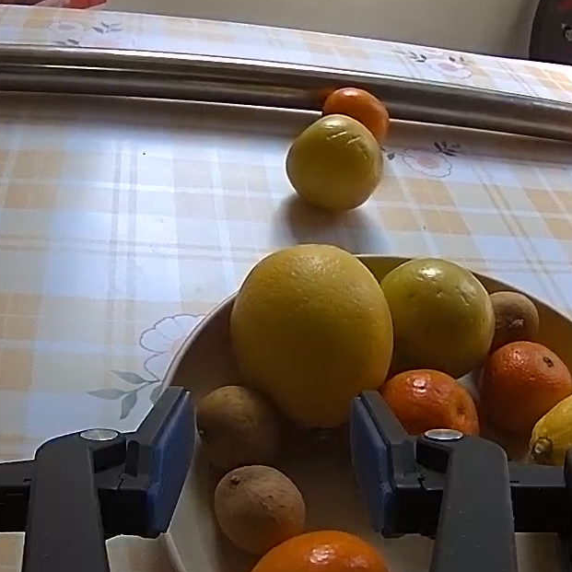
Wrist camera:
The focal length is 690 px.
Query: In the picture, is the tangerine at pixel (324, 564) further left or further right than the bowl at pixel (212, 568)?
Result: Right
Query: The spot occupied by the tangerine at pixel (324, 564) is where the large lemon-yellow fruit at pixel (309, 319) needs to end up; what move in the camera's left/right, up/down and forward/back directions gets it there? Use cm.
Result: 0.1 centimeters right, 5.6 centimeters down and 5.3 centimeters back
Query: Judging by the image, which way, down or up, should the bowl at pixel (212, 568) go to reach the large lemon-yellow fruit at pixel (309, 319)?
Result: Up
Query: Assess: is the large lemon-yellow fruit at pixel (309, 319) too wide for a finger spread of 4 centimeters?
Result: Yep
